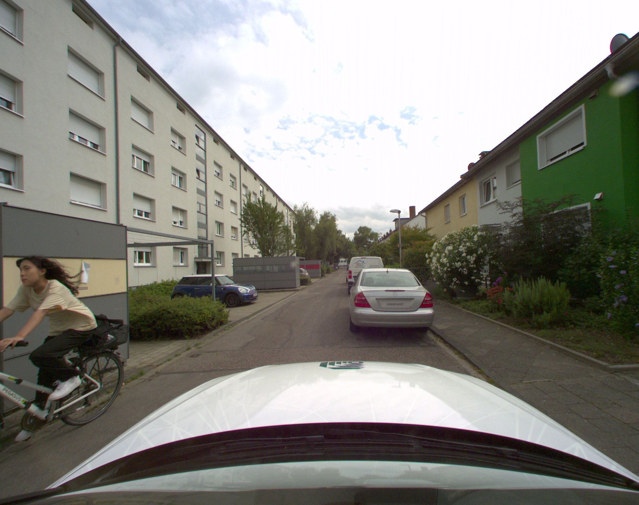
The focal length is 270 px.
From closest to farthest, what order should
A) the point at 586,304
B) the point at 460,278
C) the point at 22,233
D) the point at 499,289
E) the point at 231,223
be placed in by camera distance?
1. the point at 22,233
2. the point at 586,304
3. the point at 499,289
4. the point at 460,278
5. the point at 231,223

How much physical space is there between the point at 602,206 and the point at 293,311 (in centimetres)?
931

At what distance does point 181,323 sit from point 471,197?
15.0m

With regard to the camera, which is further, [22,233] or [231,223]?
[231,223]

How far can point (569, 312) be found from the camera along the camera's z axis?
530 centimetres

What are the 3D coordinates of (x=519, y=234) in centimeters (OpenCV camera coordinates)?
(526, -46, 670)

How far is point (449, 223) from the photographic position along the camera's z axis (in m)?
18.0

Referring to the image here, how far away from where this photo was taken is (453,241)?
369 inches

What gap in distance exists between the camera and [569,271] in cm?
548

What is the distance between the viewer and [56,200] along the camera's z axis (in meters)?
12.0

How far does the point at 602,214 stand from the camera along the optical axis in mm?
6381

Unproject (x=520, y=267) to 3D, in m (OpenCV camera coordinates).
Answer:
(5.35, 0.39, 6.77)

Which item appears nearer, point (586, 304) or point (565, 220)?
point (586, 304)

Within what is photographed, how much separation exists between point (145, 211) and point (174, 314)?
543 inches

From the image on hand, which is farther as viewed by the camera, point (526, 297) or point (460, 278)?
point (460, 278)

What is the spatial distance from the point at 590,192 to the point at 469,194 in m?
8.38

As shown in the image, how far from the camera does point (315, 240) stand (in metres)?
49.9

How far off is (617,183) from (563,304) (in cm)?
316

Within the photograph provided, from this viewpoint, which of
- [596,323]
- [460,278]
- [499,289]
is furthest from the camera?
[460,278]

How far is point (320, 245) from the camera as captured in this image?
50989mm

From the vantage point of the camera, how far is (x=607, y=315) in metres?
4.06

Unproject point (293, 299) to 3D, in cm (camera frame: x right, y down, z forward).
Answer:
(-126, 228, 1326)

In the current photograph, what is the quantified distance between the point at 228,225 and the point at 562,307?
2719 centimetres
